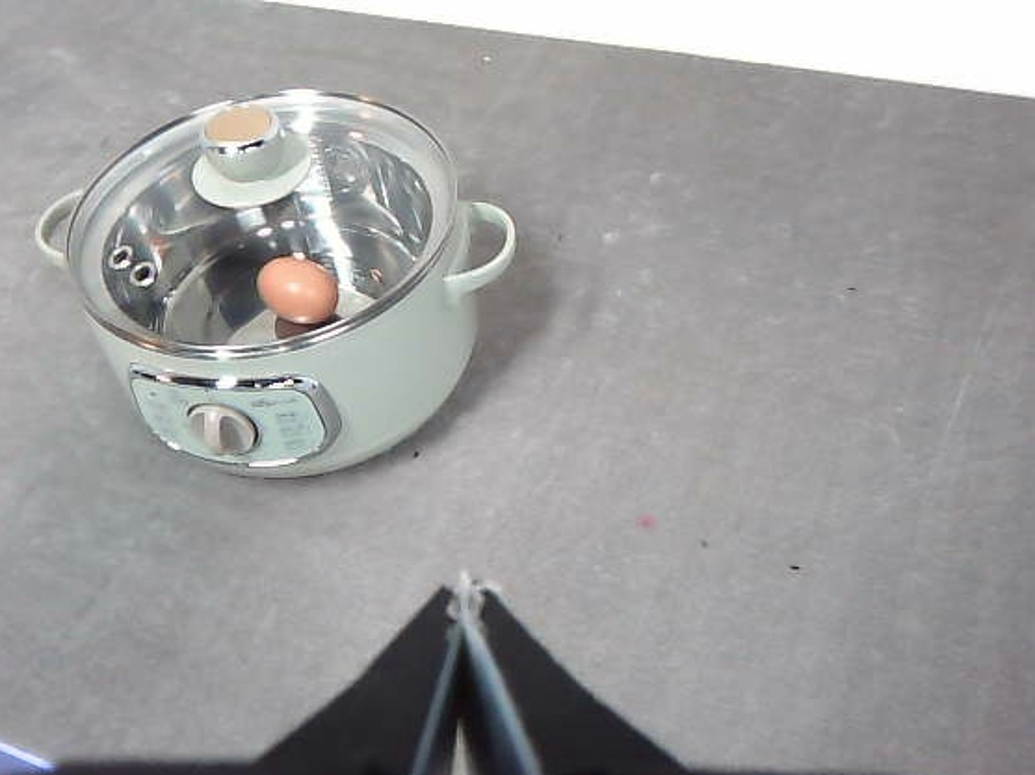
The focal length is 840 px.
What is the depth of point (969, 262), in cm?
61.8
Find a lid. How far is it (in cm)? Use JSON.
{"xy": [327, 184], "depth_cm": 56.4}
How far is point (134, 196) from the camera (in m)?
0.523
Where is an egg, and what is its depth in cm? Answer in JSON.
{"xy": [298, 287], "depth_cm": 51.7}
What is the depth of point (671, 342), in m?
0.598
